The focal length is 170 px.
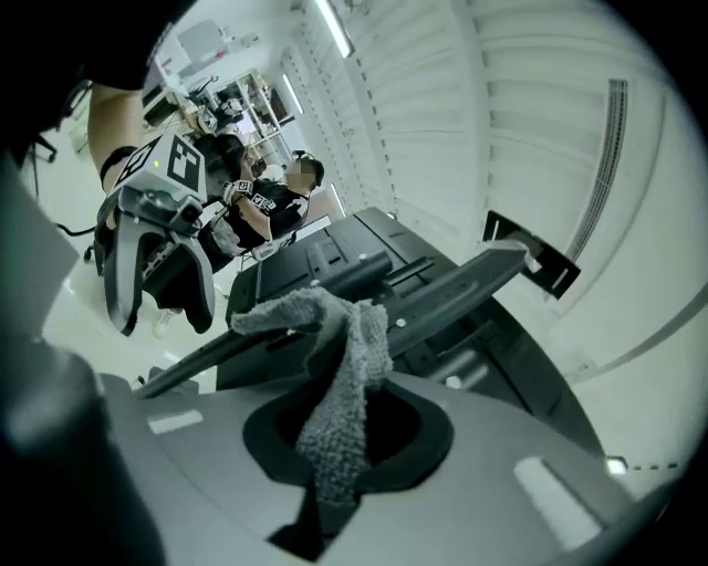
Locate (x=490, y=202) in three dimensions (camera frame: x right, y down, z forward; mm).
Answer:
(1251, -741, 1210)

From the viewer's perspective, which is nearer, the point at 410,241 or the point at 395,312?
the point at 395,312

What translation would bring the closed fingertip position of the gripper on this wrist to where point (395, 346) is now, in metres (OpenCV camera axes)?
(0.057, 0.028, 0.093)

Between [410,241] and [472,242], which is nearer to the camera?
[410,241]

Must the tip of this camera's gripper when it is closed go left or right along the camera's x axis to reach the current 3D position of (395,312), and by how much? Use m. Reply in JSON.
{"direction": "right", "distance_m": 0.064}

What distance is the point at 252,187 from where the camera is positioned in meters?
0.90

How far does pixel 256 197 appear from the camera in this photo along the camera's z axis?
2.971 feet

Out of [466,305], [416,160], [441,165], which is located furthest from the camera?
[416,160]

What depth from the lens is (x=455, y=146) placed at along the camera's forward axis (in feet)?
3.77

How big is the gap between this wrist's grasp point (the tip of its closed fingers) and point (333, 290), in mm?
152

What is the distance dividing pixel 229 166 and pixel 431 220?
234.5cm

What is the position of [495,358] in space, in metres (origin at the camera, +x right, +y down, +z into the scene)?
(0.237, 0.129, 0.220)

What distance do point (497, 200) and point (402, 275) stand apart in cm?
157.8

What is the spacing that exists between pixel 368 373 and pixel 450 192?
2061 mm

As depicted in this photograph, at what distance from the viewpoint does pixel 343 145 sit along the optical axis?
3.22 metres

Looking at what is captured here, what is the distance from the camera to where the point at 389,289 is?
27.5 cm

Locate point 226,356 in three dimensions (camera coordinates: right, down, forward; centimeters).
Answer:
(-23.3, 13.3, 24.1)

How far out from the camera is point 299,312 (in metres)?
0.09

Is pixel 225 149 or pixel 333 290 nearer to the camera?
pixel 333 290

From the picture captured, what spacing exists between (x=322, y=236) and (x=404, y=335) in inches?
20.90

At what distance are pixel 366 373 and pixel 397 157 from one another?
276.6 cm

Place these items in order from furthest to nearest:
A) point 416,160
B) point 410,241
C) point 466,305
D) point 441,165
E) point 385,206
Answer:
point 385,206
point 416,160
point 441,165
point 410,241
point 466,305

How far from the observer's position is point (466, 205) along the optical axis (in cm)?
140.8

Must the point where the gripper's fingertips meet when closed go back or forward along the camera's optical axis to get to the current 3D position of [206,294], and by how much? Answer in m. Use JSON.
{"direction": "forward", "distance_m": 0.030}

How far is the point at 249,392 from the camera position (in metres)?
0.06

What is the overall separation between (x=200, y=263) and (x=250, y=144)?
5233 mm

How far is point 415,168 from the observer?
6.100 feet
